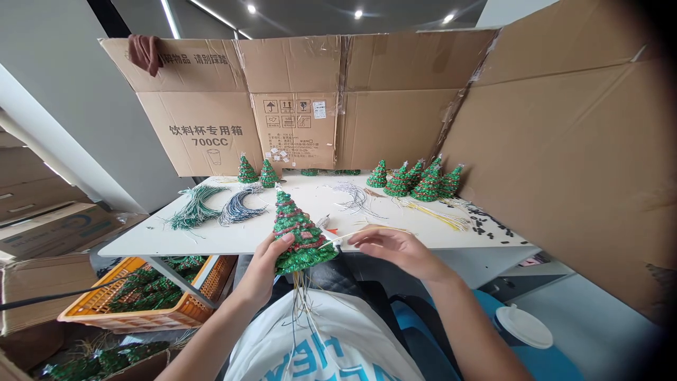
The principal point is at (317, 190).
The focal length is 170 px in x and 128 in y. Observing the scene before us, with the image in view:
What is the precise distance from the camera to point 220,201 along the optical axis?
686mm

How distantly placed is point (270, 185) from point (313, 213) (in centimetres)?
32.1

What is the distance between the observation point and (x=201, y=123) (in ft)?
2.509

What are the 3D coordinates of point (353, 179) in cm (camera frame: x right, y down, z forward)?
(19.3, -7.9, 91.0)

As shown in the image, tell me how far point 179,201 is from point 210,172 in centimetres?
32.0

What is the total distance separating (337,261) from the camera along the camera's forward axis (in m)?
0.585

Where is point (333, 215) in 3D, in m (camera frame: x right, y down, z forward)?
(0.055, 0.114, 0.582)

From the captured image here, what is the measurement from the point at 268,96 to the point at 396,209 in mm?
799

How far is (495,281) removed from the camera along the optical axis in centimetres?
67.5

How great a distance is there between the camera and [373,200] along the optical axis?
0.712 m

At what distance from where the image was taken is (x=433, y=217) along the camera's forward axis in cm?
60.0

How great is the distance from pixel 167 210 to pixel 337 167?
0.754 metres

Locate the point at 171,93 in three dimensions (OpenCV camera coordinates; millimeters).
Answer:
(-595, -522, 683)

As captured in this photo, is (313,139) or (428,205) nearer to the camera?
(428,205)

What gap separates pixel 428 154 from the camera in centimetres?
84.7

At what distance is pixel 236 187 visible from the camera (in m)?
0.797

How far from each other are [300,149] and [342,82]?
1.265 ft

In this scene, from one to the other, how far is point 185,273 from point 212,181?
79.8 centimetres

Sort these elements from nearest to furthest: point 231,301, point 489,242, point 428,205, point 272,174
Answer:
point 231,301, point 489,242, point 428,205, point 272,174

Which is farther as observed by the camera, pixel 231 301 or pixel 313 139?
pixel 313 139

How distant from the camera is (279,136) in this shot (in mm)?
803

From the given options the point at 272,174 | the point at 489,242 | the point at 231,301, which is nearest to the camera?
the point at 231,301
